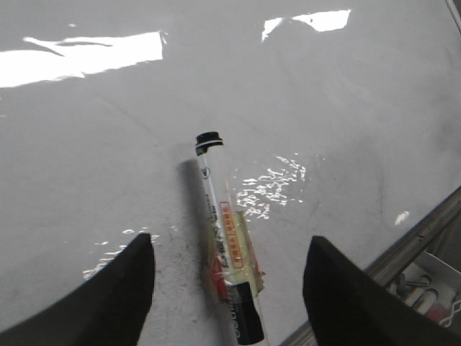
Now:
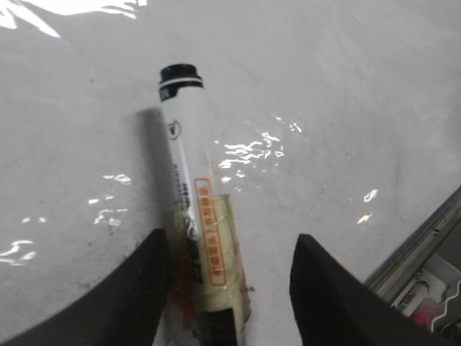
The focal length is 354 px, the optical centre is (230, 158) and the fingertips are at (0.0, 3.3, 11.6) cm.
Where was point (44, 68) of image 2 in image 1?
[128, 142]
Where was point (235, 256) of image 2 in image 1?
[248, 249]
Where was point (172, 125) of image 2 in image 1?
[204, 170]
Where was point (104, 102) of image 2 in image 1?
[162, 158]
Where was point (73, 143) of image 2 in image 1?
[147, 185]
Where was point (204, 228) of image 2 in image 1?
[227, 233]
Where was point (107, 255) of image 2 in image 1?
[170, 253]
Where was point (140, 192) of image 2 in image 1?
[187, 213]
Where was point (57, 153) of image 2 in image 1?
[139, 191]
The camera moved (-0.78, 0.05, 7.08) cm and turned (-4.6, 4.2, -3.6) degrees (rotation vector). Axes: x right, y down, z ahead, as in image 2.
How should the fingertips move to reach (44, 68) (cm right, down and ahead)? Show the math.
In image 1: (128, 142)
Lens distortion: small
With the camera's turn undone = (128, 142) rotated by (4.6, -4.2, 3.6) degrees = (100, 105)
Disparity in x = 100 - 44 = 56 px
Pixels from centre = 100 - 230 = -130 px
Depth = (focal length × move right - pixels from centre × move ahead) / disparity = (354 × (-0.78) - (-130) × 7.08) / 56 = (-276.12 - (-920.4)) / 56 = 644.28 / 56 = 11.5 cm
Right of the camera = (x - centre x) × depth / focal length = (44 - 230) × 11.5 / 354 = -6.0 cm
Down from the camera = (y - centre y) × depth / focal length = (68 - 158) × 11.5 / 354 = -2.9 cm
Offset = (right, down, depth) - fingertips = (-6.0, -2.9, 11.5) - (0.0, 3.3, 11.6) = (-6.0, -6.2, -0.1) cm
Would closing now pinch that exact spot? no
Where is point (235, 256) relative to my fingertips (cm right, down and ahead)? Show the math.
In image 1: (248, 249)
Lens distortion: small
With the camera's turn undone = (248, 249) rotated by (4.6, -4.2, 3.6) degrees = (217, 219)
Disparity in y = 219 - 256 = -37 px
Pixels from centre = 219 - 158 = 61 px
Depth = (focal length × move down - pixels from centre × move ahead) / disparity = (354 × 0.05 - 61 × 7.08) / (-37) = (17.7 - 431.88) / (-37) = -414.18 / (-37) = 11.2 cm
Right of the camera = (x - centre x) × depth / focal length = (235 - 230) × 11.2 / 354 = 0.2 cm
Down from the camera = (y - centre y) × depth / focal length = (256 - 158) × 11.2 / 354 = 3.1 cm
Offset = (right, down, depth) - fingertips = (0.2, 3.1, 11.2) - (0.0, 3.3, 11.6) = (0.2, -0.2, -0.4) cm
Would closing now pinch that exact spot? yes
